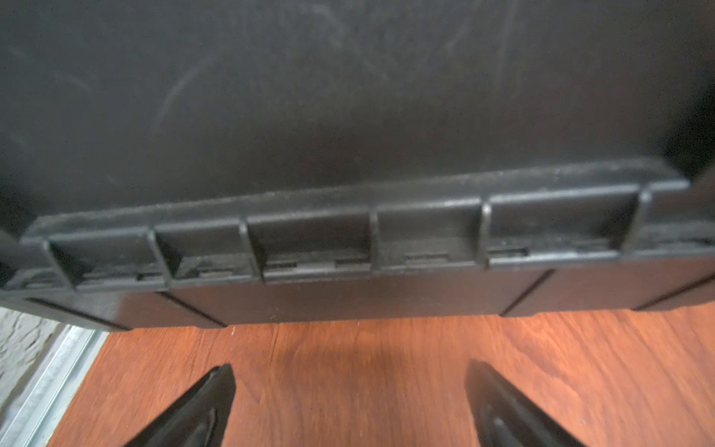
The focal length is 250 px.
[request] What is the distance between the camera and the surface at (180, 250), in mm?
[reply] 67
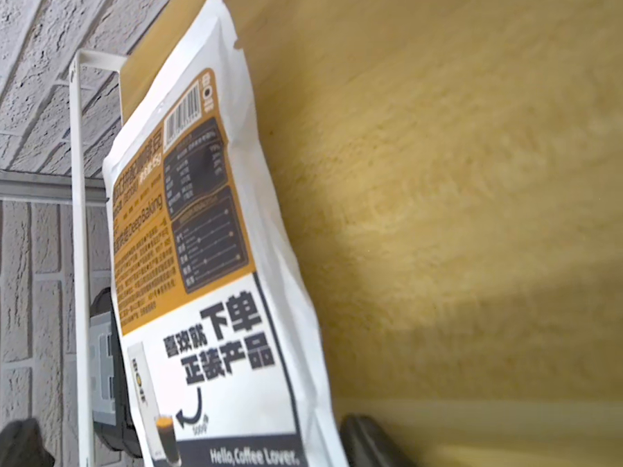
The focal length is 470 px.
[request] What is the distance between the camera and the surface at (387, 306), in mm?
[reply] 103
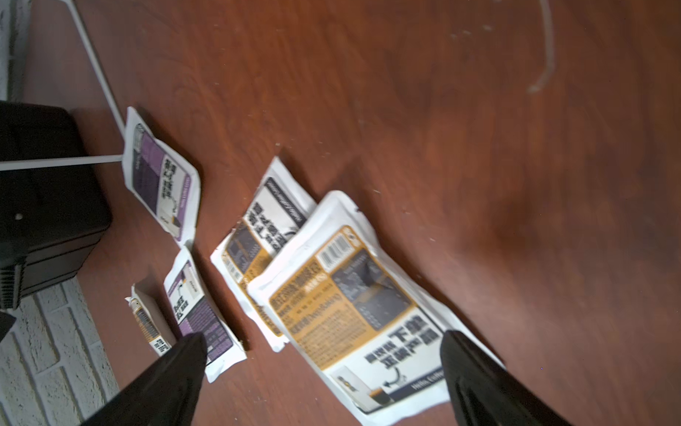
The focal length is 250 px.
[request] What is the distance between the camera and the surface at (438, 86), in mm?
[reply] 114
